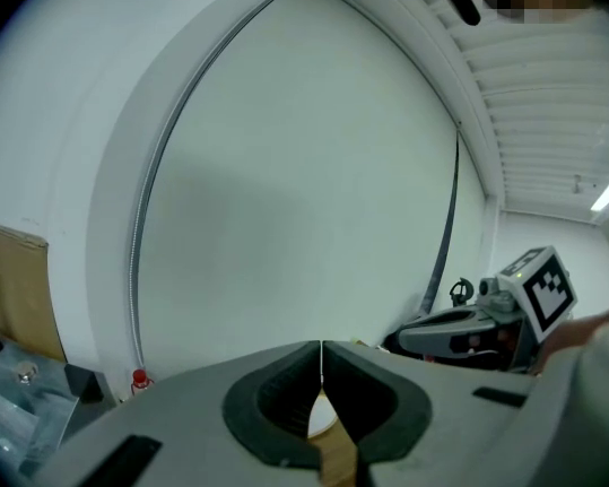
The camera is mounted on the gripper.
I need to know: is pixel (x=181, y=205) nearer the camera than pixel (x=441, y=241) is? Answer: Yes.
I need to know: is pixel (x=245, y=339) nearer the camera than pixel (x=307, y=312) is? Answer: Yes.
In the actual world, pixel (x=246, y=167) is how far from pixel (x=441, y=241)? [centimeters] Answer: About 150.2 centimeters.
